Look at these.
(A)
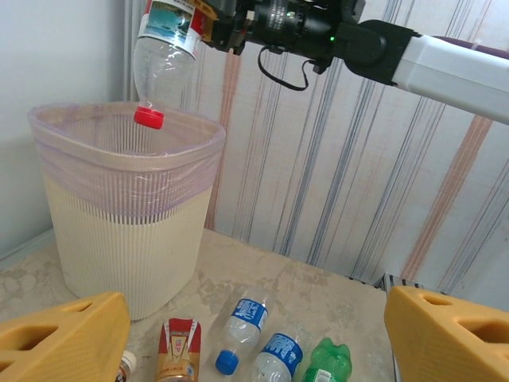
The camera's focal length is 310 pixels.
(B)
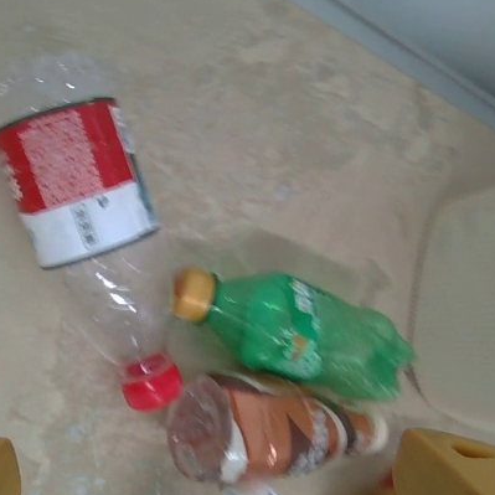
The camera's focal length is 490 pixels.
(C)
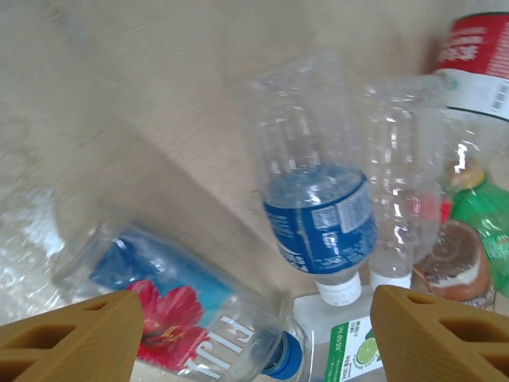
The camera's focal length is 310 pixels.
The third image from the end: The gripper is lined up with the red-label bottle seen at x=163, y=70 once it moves 10 centimeters left and 4 centimeters up.
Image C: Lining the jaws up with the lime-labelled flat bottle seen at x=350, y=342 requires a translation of 7 centimeters right and 13 centimeters down.
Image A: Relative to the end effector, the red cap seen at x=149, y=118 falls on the left.
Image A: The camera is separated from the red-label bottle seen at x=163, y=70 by 34 centimeters.
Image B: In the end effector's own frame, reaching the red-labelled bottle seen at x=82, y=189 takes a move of 5 centimeters left, 1 centimeter up and 14 centimeters forward.
